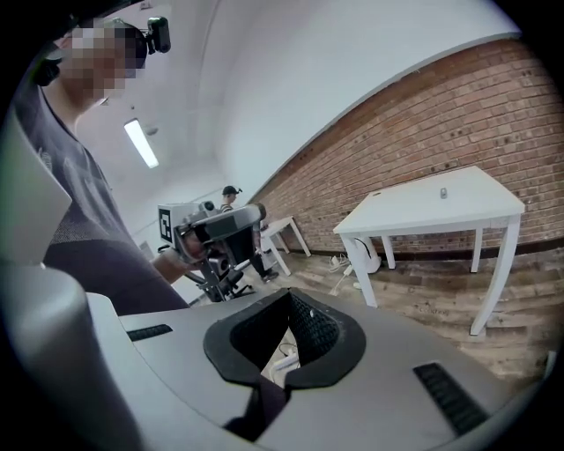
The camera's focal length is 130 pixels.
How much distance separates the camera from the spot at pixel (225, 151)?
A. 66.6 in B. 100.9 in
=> B
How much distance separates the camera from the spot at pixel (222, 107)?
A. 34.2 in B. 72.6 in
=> B
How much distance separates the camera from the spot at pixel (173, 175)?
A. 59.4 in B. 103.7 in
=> B
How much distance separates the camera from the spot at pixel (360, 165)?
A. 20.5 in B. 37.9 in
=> B
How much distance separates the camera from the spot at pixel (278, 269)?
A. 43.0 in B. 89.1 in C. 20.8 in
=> B
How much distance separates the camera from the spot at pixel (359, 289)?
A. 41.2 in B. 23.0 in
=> A
